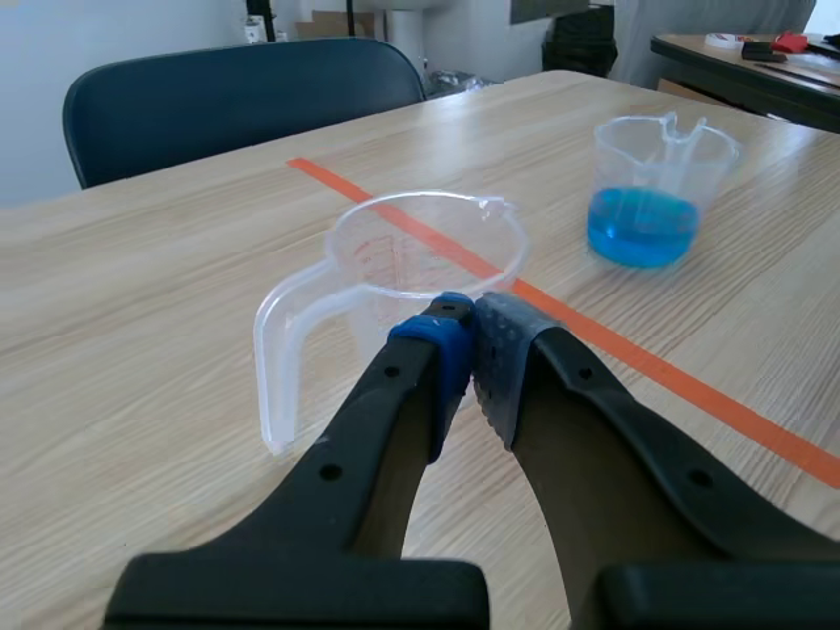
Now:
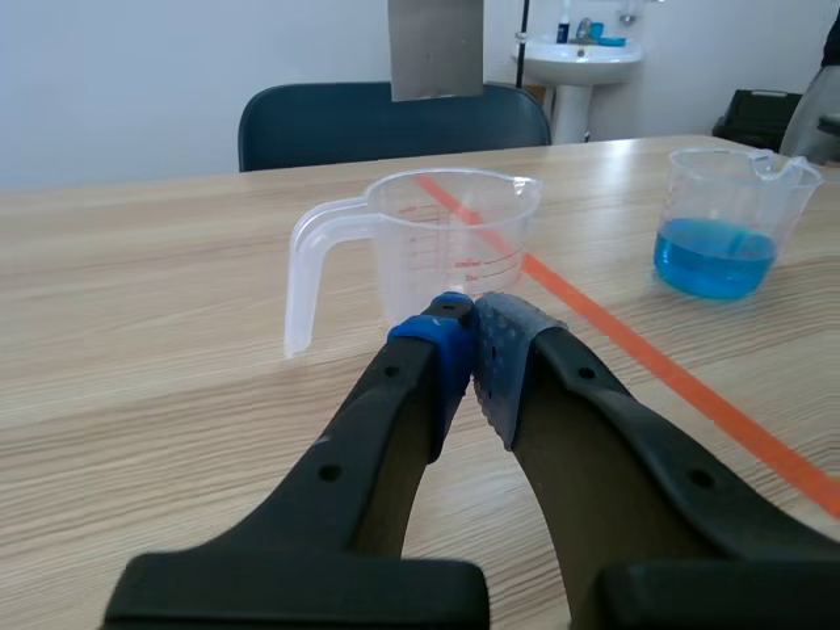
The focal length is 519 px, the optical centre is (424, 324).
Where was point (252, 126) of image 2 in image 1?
[82, 125]
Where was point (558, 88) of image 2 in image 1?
[388, 14]
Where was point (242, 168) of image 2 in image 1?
[84, 184]
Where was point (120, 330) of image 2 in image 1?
[33, 467]
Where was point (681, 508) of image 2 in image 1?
on the gripper
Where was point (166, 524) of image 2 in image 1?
out of view
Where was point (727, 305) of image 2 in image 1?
[664, 272]
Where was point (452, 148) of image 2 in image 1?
[325, 118]
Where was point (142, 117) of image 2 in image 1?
out of view
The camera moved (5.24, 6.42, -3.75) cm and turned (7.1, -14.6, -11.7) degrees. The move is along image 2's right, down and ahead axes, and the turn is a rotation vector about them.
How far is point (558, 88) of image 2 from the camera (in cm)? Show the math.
In image 1: (388, 14)
Lens distortion: small
Corrected for the turn = (388, 14) rotated by (-7.1, 14.6, 11.7) degrees = (574, 100)
Shift in x = 574 - 558 = 16 px
Pixels from centre = 574 - 424 = 150 px
Depth = (focal length * move right - pixels from centre * move ahead) / shift = (519 * 5.24 - 150 * (-3.75)) / 16 = (2719.56 - (-562.5)) / 16 = 3282.06 / 16 = 205.1 cm
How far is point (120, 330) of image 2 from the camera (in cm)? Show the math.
In image 1: (33, 467)
Lens distortion: small
Corrected for the turn = (33, 467) rotated by (-7.1, 14.6, 11.7) degrees = (178, 451)
Shift in y = 451 - 330 = 121 px
Pixels from centre = 451 - 324 = 127 px
Depth = (focal length * move down - pixels from centre * move ahead) / shift = (519 * 6.42 - 127 * (-3.75)) / 121 = (3331.98 - (-476.25)) / 121 = 3808.23 / 121 = 31.5 cm
